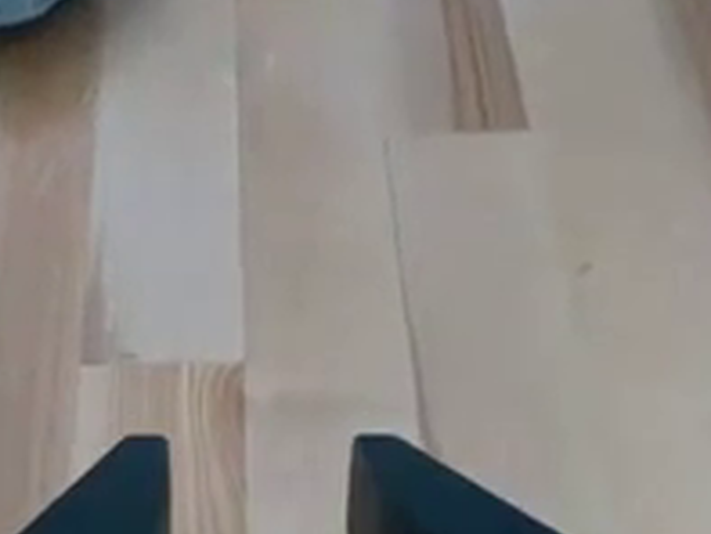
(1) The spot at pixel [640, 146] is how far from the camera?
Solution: 0.364 metres.
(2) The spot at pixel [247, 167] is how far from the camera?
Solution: 0.351 metres.
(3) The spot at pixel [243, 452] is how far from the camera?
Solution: 0.293 metres.
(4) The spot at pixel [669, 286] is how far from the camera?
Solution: 0.333 metres.
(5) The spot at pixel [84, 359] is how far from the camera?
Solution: 0.307 metres.
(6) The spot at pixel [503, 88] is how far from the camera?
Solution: 0.376 metres.
